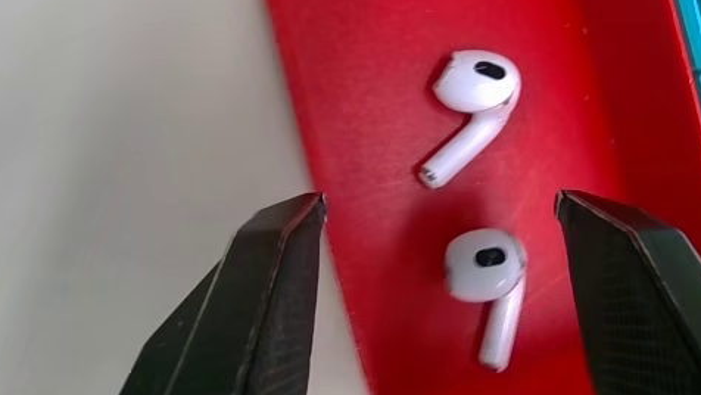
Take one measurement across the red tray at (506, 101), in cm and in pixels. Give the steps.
Real size: about 9.6 cm
Endpoints: (307, 153), (685, 56)
Size in pixels = sqrt((685 - 307)^2 + (153 - 56)^2) = 390 px
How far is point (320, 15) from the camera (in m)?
0.151
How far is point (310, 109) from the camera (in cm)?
15.0
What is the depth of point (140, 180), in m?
0.144
